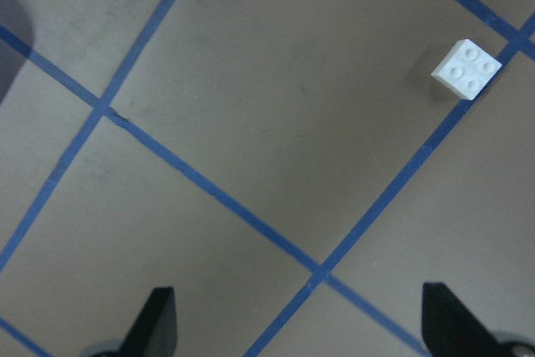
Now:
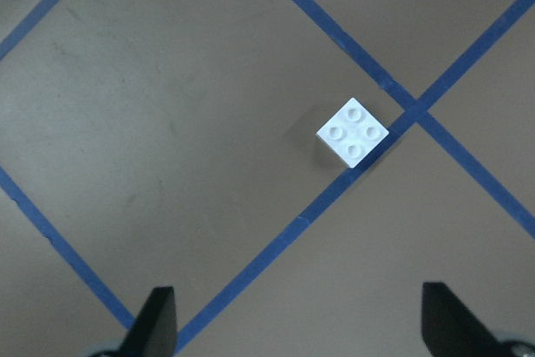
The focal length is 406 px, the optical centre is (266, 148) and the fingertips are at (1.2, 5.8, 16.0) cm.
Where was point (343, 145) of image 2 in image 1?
[463, 82]
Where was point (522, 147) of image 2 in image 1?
out of view
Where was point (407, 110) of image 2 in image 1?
[510, 40]
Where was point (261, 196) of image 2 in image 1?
[388, 134]
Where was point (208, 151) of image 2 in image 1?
[336, 103]
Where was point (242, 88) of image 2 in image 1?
[359, 43]
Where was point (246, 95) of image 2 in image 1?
[364, 49]
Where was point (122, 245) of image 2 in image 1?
[275, 191]
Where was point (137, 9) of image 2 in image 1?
out of view
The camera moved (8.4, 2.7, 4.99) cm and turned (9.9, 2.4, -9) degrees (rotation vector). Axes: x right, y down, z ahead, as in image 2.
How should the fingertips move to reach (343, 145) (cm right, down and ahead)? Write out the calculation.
Match in image 1: (463, 82)
Lens distortion: small
With the camera's turn undone = (463, 82) rotated by (-9.9, -2.4, 9) degrees = (443, 182)
Shift in x = 443 − 343 = 100 px
Pixels from centre = 443 − 266 = 177 px
Depth = (focal length × move right − pixels from centre × move ahead) ÷ shift = (406 × 8.4 − 177 × 4.99) ÷ 100 = (3410.4 − 883.23) ÷ 100 = 2527.17 ÷ 100 = 25.3 cm
Right of the camera = (x − centre x) × depth ÷ focal length = (343 − 266) × 25.3 ÷ 406 = 4.8 cm
Down from the camera = (y − centre y) × depth ÷ focal length = (145 − 148) × 25.3 ÷ 406 = -0.2 cm
Offset = (right, down, depth) − fingertips = (4.8, -0.2, 25.3) − (1.2, 5.8, 16.0) = (3.6, -6.0, 9.3) cm
Would the fingertips close on that exact spot? no
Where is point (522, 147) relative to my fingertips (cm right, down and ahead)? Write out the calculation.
Match in image 1: out of view, so can't triangulate
Estimated depth ≈ 26.1 cm
Right of the camera = (x − centre x) × depth ÷ focal length = (522 − 266) × 26.1 ÷ 406 = 16.5 cm
Down from the camera = (y − centre y) × depth ÷ focal length = (147 − 148) × 26.1 ÷ 406 = -0.1 cm
Offset = (right, down, depth) − fingertips = (16.5, -0.1, 26.1) − (1.2, 5.8, 16.0) = (15.3, -5.9, 10.1) cm
Would the fingertips close on that exact spot? no
